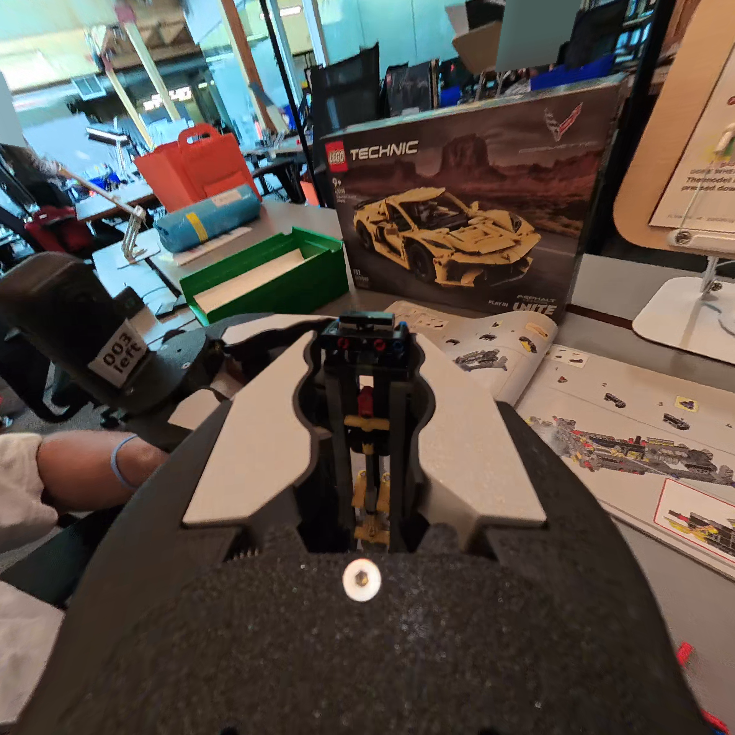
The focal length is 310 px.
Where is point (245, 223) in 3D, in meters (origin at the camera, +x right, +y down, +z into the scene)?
(-0.480, -0.566, 1.215)

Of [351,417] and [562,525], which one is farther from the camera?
[351,417]

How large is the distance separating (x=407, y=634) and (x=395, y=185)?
20.28 inches

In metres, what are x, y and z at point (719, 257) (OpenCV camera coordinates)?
(0.345, -0.108, 0.302)

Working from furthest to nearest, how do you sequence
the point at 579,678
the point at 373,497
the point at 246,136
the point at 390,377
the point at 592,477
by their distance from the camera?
the point at 246,136
the point at 592,477
the point at 373,497
the point at 390,377
the point at 579,678

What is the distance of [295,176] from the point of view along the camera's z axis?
3.116 metres

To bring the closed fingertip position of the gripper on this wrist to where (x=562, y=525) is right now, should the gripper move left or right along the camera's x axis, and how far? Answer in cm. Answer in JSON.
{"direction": "right", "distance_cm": 3.9}

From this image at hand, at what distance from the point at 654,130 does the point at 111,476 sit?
2.151 feet

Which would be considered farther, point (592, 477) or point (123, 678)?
point (592, 477)

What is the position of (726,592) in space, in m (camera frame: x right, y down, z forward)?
(0.254, 0.159, 0.218)

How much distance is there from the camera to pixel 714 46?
27.3cm

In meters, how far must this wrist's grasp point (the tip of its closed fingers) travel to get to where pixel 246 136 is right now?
6.361

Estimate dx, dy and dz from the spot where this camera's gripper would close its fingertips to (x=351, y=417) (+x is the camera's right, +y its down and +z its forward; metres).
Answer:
(-0.007, 0.041, 0.010)

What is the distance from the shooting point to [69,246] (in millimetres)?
2386

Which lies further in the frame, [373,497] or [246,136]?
[246,136]

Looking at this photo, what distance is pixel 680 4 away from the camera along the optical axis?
5.570 ft

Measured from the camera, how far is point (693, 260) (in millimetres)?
1442

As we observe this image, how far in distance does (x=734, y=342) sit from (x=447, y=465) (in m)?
0.501

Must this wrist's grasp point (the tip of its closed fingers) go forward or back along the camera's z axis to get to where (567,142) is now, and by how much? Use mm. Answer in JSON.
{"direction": "forward", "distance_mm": 165}

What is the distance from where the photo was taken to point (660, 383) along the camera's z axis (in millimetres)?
343

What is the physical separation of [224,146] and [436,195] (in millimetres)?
1190

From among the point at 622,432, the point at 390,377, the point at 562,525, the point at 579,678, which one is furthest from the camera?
the point at 622,432

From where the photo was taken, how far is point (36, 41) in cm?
410.8

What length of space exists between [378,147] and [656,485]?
50.7 cm

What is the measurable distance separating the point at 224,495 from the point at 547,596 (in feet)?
0.204

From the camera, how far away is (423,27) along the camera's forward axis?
357.5cm

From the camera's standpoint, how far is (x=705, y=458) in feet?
0.919
